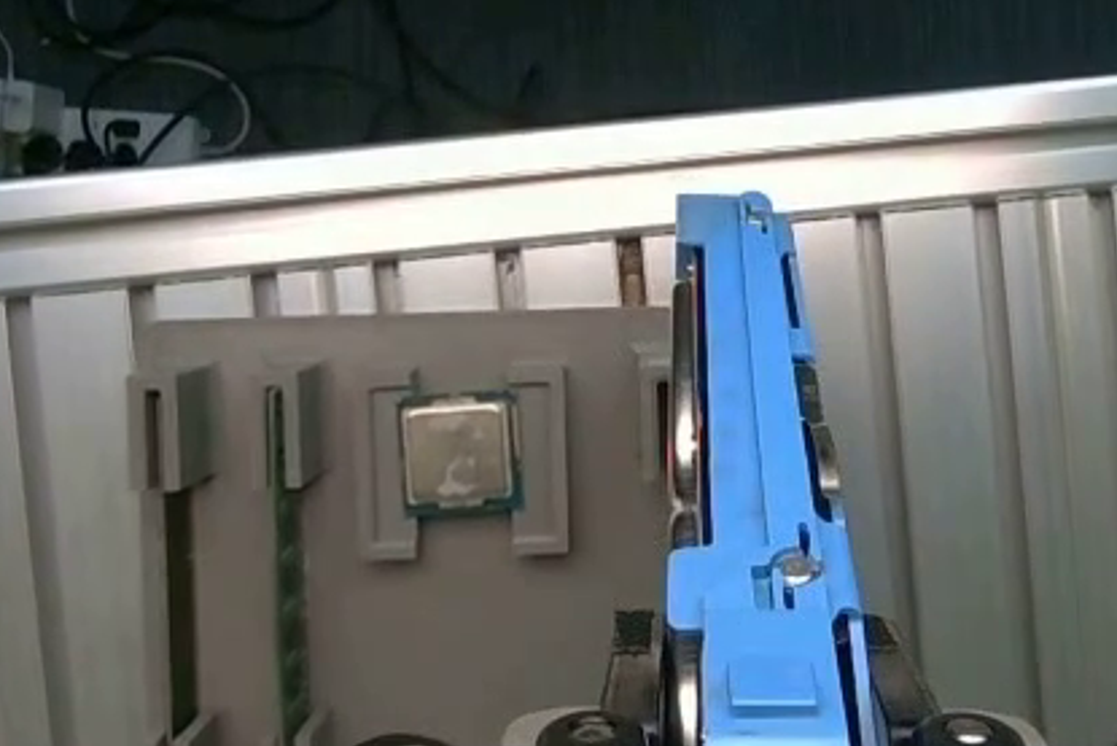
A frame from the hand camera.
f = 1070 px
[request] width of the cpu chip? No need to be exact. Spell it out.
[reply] four centimetres
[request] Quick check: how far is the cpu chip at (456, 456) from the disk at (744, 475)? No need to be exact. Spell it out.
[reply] twenty centimetres
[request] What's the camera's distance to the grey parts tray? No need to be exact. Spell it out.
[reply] thirty-four centimetres
